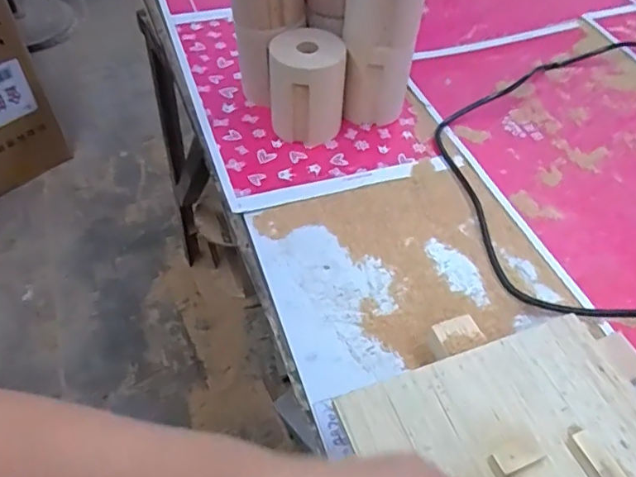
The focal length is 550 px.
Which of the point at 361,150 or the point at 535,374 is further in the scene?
the point at 361,150

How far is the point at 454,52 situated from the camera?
2.524 ft

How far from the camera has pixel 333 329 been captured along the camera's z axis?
18.26 inches

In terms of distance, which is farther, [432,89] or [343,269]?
[432,89]

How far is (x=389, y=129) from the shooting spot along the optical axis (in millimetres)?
649

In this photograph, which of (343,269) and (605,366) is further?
(343,269)

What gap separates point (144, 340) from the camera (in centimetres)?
122.2

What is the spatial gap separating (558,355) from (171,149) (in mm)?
890

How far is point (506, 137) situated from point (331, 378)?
0.37 metres

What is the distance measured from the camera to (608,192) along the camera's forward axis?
59.3cm

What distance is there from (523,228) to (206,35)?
1.683ft

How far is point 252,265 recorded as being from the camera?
22.10 inches

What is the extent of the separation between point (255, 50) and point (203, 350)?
2.604 feet

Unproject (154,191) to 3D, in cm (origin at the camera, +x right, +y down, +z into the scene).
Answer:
(-45.8, -13.2, 154.6)

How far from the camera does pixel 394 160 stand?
2.017ft

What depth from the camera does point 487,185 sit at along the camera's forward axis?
589 mm

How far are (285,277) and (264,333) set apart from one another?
0.77 metres

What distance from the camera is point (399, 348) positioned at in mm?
454

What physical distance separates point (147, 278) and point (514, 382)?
3.511 ft

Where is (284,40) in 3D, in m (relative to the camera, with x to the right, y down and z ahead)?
(-0.035, -0.209, 0.580)

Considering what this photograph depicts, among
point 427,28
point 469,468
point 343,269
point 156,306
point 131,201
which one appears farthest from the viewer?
point 131,201

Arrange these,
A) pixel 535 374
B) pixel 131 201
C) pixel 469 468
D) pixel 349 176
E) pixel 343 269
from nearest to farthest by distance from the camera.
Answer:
pixel 469 468 < pixel 535 374 < pixel 343 269 < pixel 349 176 < pixel 131 201

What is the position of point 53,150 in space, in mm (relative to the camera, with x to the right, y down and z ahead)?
(-760, -252, 1588)
